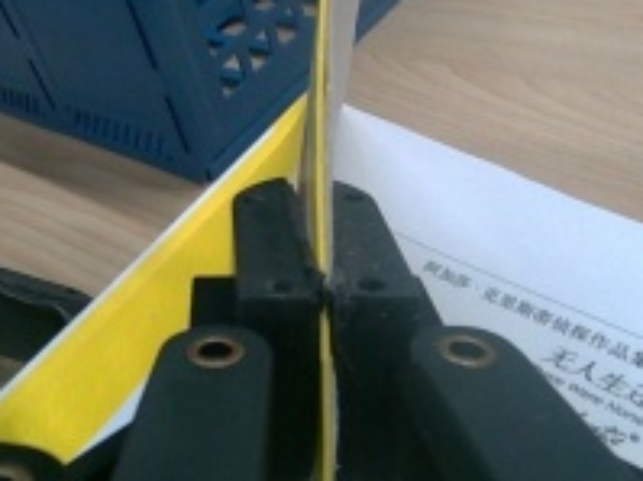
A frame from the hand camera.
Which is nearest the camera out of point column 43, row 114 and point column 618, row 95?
Closer: point column 618, row 95
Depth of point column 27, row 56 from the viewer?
27.0 centimeters, roughly.
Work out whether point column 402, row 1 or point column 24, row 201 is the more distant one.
My answer is point column 402, row 1.
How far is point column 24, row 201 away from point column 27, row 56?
Somewhere around 6.0 centimeters.
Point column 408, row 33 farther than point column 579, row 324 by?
12.6 centimeters.
